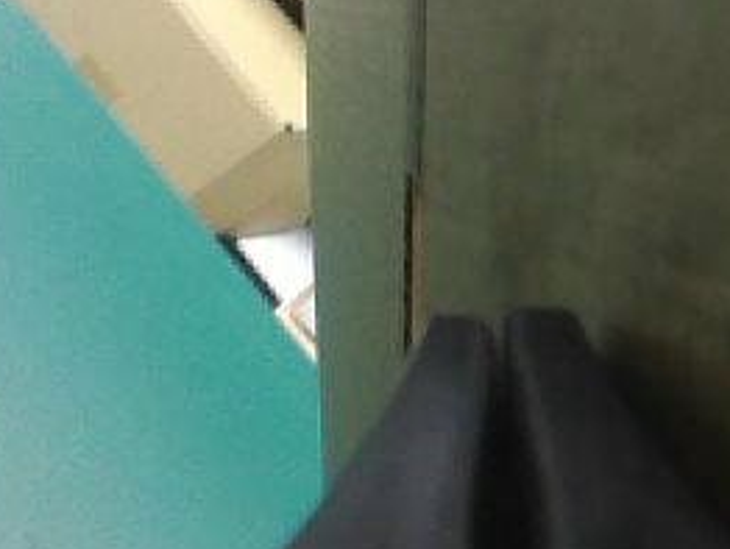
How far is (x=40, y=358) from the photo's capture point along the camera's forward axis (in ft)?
2.50

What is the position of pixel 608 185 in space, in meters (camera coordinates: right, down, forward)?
(0.020, -0.007, 0.114)

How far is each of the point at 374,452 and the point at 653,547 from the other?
0.02 m

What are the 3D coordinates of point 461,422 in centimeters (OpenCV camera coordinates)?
(0.7, 1.0, 9.8)

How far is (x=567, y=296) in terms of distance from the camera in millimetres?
125

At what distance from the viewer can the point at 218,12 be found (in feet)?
4.97

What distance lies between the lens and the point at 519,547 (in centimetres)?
10.4

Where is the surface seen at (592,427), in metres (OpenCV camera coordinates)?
(0.015, 0.010, 0.096)

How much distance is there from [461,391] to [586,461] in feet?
0.04

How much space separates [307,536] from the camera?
86mm

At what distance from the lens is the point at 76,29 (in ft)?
4.88

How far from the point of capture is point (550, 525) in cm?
8.6

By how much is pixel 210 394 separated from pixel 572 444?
777 millimetres

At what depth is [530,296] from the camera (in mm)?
135

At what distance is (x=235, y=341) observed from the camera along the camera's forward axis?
920 mm
